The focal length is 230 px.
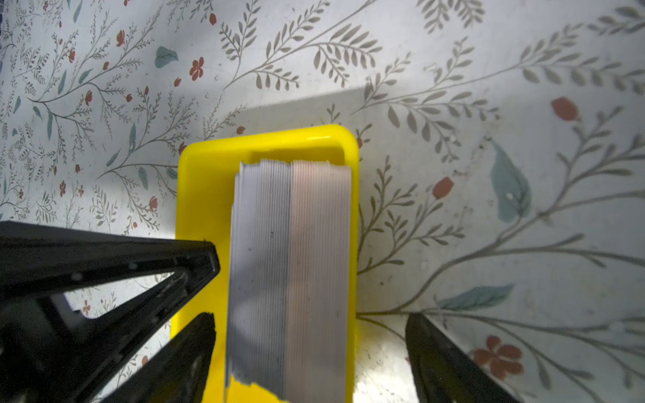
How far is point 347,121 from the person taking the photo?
125 millimetres

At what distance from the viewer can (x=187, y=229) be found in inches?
4.75

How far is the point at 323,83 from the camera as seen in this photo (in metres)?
0.132

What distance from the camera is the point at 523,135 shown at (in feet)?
0.305

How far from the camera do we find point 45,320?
0.084m

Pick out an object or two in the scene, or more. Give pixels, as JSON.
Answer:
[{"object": "tray", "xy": [265, 139]}]

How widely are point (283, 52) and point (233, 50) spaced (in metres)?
0.044

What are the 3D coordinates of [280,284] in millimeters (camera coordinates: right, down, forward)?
(-12, 31, 86)

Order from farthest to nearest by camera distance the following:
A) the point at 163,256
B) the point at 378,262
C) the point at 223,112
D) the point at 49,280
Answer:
the point at 223,112 → the point at 378,262 → the point at 163,256 → the point at 49,280

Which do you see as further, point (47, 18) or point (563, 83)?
point (47, 18)

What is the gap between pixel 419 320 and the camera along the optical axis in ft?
0.292

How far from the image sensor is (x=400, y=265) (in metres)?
0.110

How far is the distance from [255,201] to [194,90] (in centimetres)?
13.6

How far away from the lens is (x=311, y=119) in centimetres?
13.4

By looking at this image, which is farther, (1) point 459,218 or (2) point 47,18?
(2) point 47,18

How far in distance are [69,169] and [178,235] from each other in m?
0.260

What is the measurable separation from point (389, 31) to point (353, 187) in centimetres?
9.1

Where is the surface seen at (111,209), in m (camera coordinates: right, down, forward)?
(-0.194, 0.011, 0.219)
